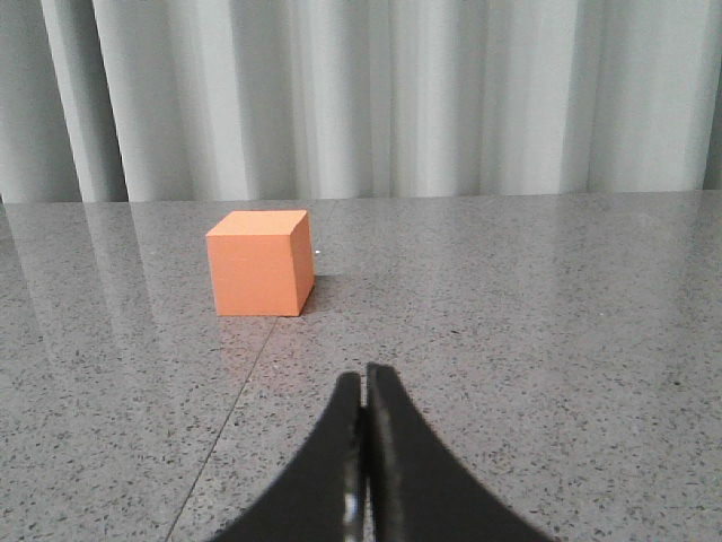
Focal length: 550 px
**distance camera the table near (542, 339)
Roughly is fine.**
353 millimeters.

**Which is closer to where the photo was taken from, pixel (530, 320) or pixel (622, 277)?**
Pixel (530, 320).

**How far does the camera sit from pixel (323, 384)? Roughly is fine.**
314 millimeters.

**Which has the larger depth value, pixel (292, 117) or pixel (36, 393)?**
Pixel (292, 117).

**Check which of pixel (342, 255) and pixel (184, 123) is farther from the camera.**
Pixel (184, 123).

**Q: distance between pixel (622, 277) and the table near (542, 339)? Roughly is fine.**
133 millimeters.

